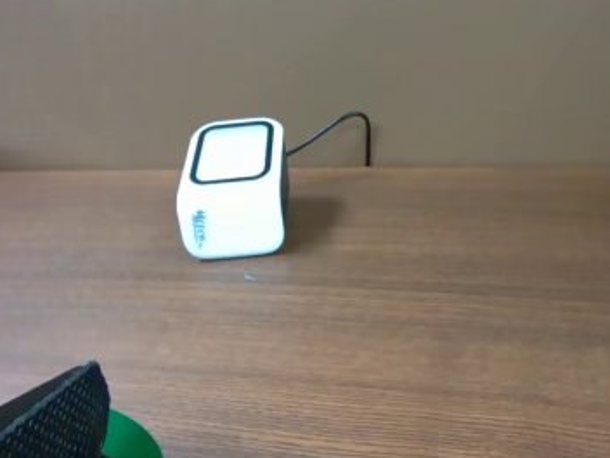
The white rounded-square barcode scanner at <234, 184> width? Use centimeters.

9.4 centimeters

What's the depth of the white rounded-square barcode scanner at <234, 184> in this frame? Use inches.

19.1 inches

